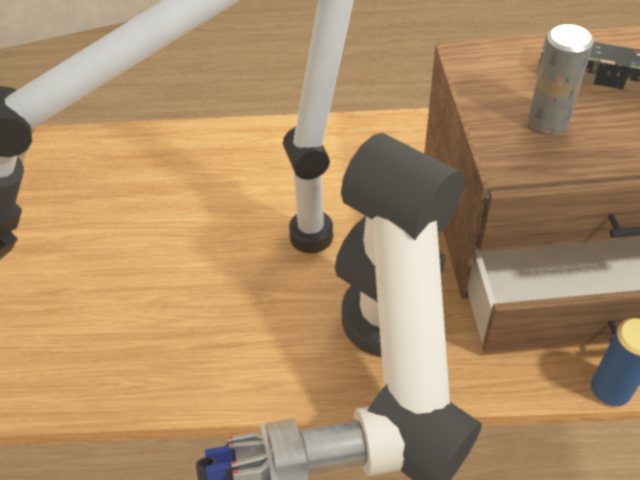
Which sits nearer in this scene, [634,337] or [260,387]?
[634,337]

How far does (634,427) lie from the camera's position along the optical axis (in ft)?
6.222

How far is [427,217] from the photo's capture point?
0.791 m

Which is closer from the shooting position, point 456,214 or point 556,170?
point 556,170

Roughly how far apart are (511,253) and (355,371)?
0.314m

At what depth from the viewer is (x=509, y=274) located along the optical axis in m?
1.058

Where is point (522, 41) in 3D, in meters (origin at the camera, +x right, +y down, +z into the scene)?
(0.304, -0.298, 1.061)

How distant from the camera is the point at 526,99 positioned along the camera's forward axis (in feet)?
3.191

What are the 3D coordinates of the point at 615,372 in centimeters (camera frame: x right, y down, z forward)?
(36.3, 16.3, 86.8)

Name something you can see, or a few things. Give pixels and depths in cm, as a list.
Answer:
- can (619, 366): 85.6 cm

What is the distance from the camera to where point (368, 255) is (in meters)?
0.886

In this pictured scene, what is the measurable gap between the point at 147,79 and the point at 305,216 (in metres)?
2.138

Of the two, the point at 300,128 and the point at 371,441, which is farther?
the point at 300,128

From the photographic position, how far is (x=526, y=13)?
3.197 meters

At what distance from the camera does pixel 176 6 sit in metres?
0.737

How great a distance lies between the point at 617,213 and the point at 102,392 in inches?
28.40

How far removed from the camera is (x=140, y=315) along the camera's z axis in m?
1.043

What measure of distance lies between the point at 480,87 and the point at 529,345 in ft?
1.195
